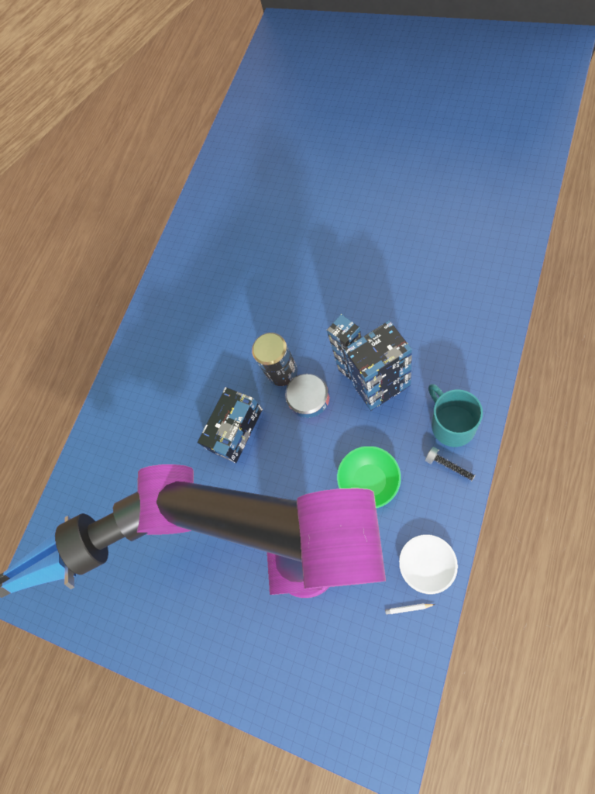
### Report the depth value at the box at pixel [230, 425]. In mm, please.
approx. 1017 mm

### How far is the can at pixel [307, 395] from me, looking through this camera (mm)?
approx. 1049 mm

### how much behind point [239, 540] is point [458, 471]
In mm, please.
approx. 321 mm

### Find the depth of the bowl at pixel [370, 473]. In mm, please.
approx. 1007 mm

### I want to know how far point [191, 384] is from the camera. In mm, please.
approx. 1143 mm

